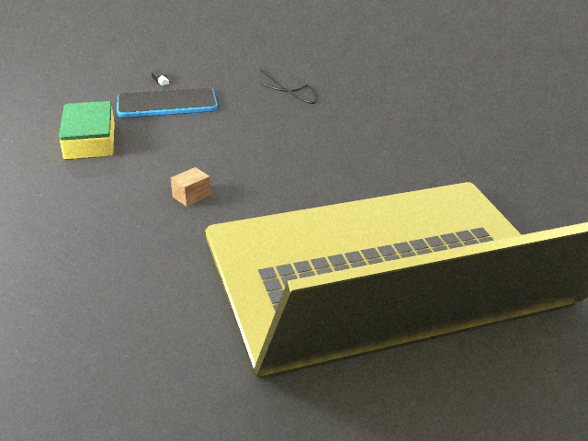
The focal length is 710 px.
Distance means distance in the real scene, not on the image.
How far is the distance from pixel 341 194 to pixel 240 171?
13.7 cm

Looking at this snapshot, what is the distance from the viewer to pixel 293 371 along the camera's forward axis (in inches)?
25.12

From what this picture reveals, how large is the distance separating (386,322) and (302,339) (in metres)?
0.071

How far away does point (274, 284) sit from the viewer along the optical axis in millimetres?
719

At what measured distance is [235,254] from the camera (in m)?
0.761

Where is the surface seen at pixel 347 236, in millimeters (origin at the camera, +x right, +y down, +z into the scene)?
(59, 18, 788)

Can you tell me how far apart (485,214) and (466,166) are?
0.422ft

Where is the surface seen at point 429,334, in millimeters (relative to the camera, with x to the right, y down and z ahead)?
(126, 106, 660)

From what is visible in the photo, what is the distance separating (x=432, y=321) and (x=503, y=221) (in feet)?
0.817

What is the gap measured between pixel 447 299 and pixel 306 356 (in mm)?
133

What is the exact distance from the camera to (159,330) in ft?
2.244

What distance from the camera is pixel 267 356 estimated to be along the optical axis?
57.0cm

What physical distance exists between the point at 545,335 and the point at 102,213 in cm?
50.6

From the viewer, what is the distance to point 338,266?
0.742 m

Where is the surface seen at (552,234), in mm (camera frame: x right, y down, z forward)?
(180, 10, 490)

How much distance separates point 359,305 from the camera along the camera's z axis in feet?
1.672

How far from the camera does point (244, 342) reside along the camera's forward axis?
0.657 metres

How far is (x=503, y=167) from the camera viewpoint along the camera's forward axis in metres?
0.935
